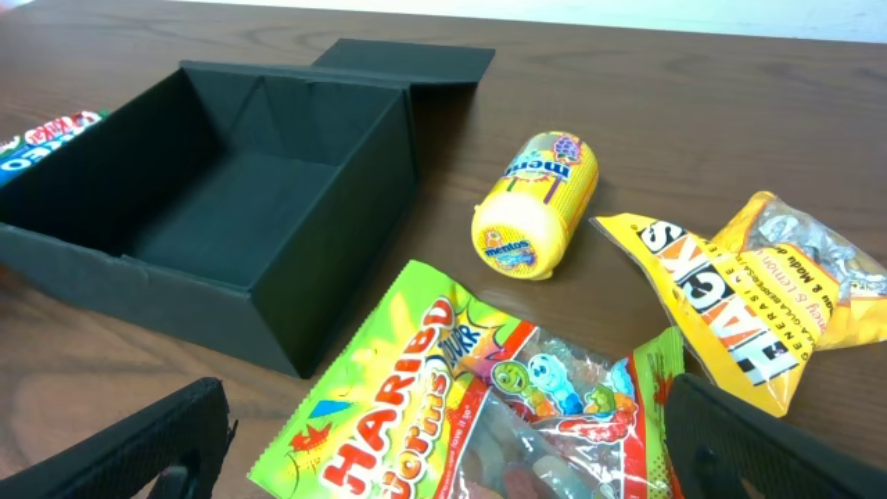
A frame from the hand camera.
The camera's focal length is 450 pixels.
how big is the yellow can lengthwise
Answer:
0.099 metres.
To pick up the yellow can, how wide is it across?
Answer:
0.053 metres.
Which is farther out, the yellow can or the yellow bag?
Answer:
The yellow can.
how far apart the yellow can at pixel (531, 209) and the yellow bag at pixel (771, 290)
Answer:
0.117 metres.
